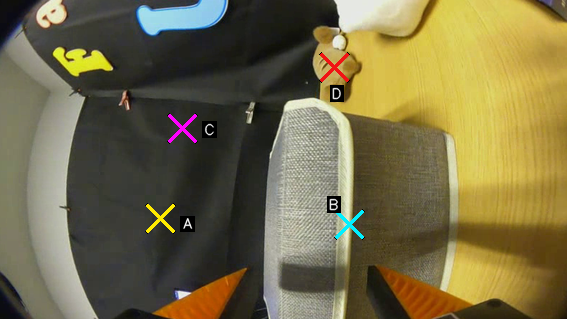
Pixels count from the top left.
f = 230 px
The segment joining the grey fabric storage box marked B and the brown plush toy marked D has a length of 42.7 centimeters.
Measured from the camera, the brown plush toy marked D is 45.6 centimeters away.
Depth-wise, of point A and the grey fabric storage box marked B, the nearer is the grey fabric storage box marked B.
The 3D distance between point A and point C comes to 52.6 centimeters.
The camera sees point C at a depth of 111.4 centimeters.
